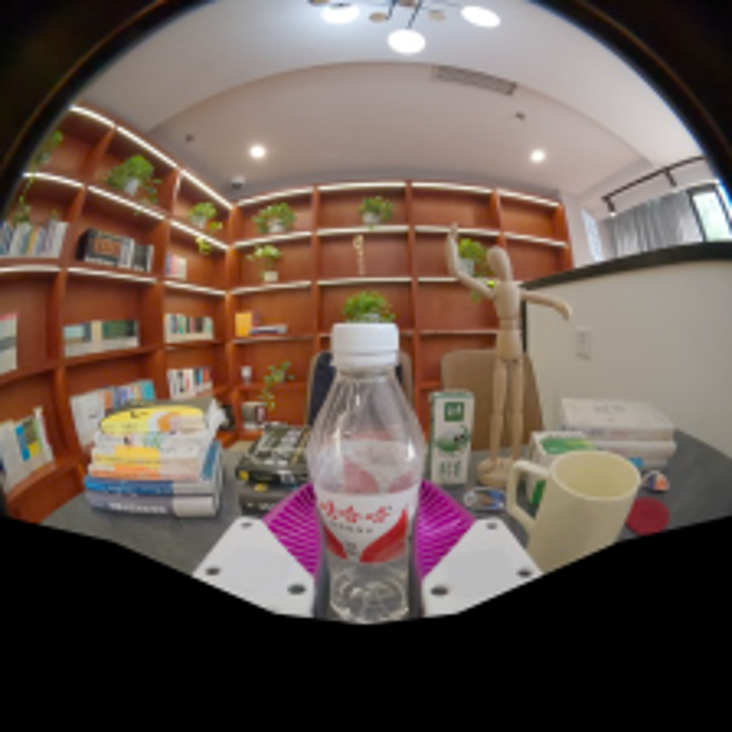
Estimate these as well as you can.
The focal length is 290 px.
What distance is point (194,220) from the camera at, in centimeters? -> 181.0 centimeters.
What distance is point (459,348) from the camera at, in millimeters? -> 2343 millimeters.
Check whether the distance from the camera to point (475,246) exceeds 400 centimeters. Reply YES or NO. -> NO.
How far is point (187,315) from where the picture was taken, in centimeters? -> 203.3 centimeters.
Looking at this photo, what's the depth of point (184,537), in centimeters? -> 23.3 centimeters.
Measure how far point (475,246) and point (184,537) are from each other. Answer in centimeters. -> 235.9 centimeters.
